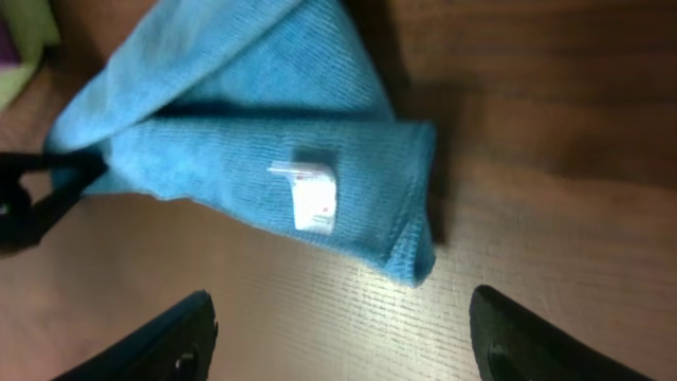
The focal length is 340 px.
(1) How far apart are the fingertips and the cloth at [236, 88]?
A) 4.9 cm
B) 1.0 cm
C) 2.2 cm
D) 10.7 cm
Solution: D
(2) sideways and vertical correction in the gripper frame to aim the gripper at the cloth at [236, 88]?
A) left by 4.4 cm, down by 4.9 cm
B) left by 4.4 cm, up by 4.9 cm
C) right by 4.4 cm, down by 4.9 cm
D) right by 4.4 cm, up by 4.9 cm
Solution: B
